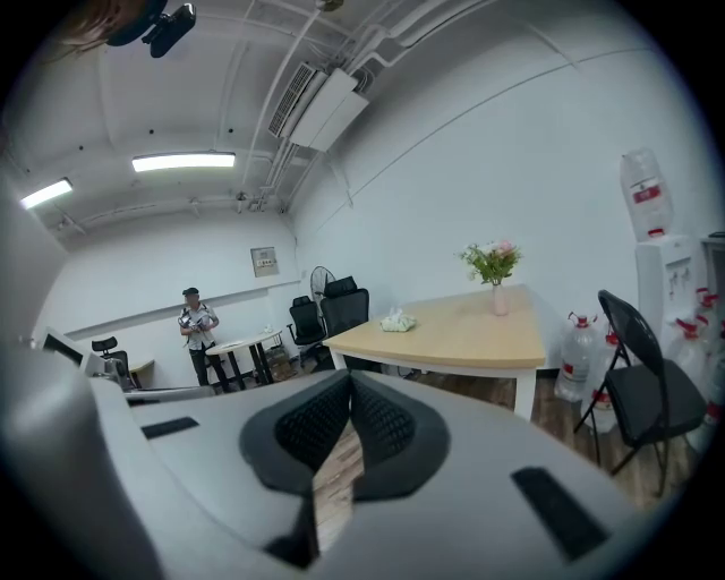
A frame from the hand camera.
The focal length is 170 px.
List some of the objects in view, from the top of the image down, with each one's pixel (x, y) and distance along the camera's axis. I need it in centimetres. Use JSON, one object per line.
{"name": "framed wall picture", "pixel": [264, 261], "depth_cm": 295.4}
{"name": "electric fan", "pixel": [320, 276], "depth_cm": 220.0}
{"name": "black office chair", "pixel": [344, 306], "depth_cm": 166.4}
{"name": "white tissue pack", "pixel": [397, 321], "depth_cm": 80.3}
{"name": "black office chair", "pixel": [309, 330], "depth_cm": 299.4}
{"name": "small white table", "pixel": [454, 334], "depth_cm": 57.1}
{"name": "small white table", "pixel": [254, 343], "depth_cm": 163.3}

